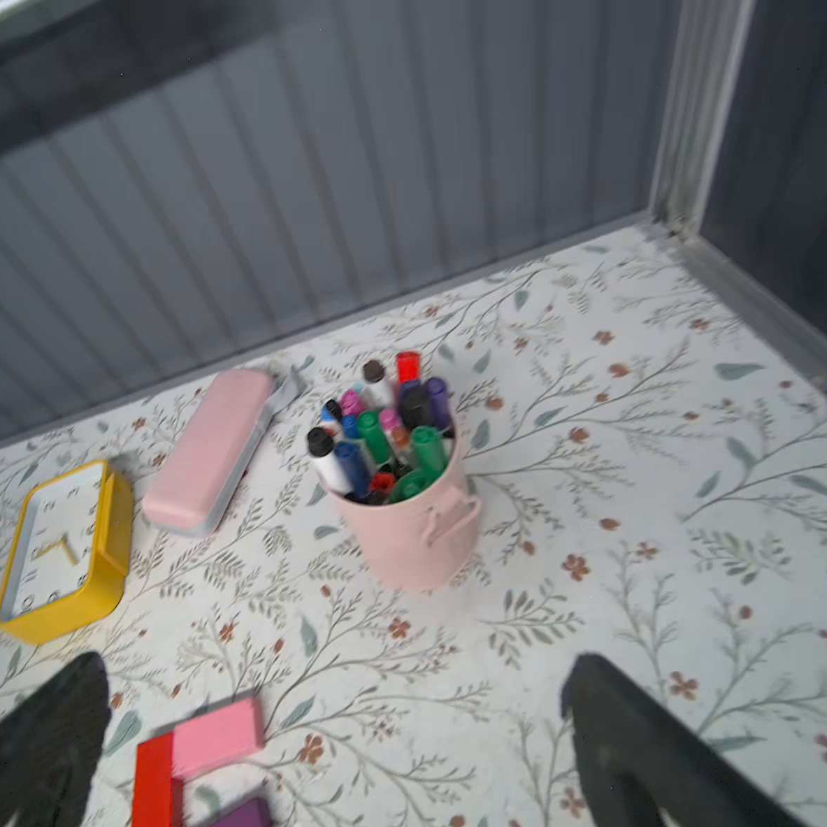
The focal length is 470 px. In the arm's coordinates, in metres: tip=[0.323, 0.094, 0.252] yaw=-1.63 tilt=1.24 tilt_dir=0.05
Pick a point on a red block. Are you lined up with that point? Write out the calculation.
Red block: pixel (157, 793)
Where the gripper would land if lowered straight down: (478, 816)
Gap right in the picture: about -0.201 m
Gap up in the picture: about 0.012 m
Picture right, in the arm's axes = (cos(yaw), sin(yaw)) = (cos(-1.63), sin(-1.63)) = (-0.059, -0.998)
Picture up, in the arm's axes = (-sin(yaw), cos(yaw)) = (0.998, -0.059)
Move = gap right * picture right + gap up * picture up = -0.201 * (-0.059, -0.998) + 0.012 * (0.998, -0.059) = (0.024, 0.200) m
Goal = tip + move = (0.323, 0.094) + (0.024, 0.200) = (0.347, 0.294) m
Length of the move = sqrt(0.024^2 + 0.200^2) = 0.201 m
Lined up (within 0.02 m)? 0.201 >= 0.02, so no
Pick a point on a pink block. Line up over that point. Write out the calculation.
Pink block: pixel (218, 738)
Where the gripper would land if lowered straight down: (478, 816)
Gap right in the picture: about -0.163 m
Gap up in the picture: about 0.039 m
Picture right, in the arm's axes = (cos(yaw), sin(yaw)) = (cos(-1.63), sin(-1.63)) = (-0.059, -0.998)
Picture up, in the arm's axes = (-sin(yaw), cos(yaw)) = (0.998, -0.059)
Move = gap right * picture right + gap up * picture up = -0.163 * (-0.059, -0.998) + 0.039 * (0.998, -0.059) = (0.049, 0.160) m
Goal = tip + move = (0.323, 0.094) + (0.049, 0.160) = (0.372, 0.254) m
Length of the move = sqrt(0.049^2 + 0.160^2) = 0.167 m
Lined up already (within 0.02 m)? 0.167 >= 0.02, so no
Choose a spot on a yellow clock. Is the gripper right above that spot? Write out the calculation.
Yellow clock: pixel (64, 578)
Where the gripper would land if lowered straight down: (478, 816)
Gap right in the picture: about -0.336 m
Gap up in the picture: about 0.160 m
Picture right, in the arm's axes = (cos(yaw), sin(yaw)) = (cos(-1.63), sin(-1.63)) = (-0.059, -0.998)
Picture up, in the arm's axes = (-sin(yaw), cos(yaw)) = (0.998, -0.059)
Move = gap right * picture right + gap up * picture up = -0.336 * (-0.059, -0.998) + 0.160 * (0.998, -0.059) = (0.180, 0.326) m
Goal = tip + move = (0.323, 0.094) + (0.180, 0.326) = (0.503, 0.420) m
Length of the move = sqrt(0.180^2 + 0.326^2) = 0.372 m
Lined up (within 0.02 m)? 0.372 >= 0.02, so no
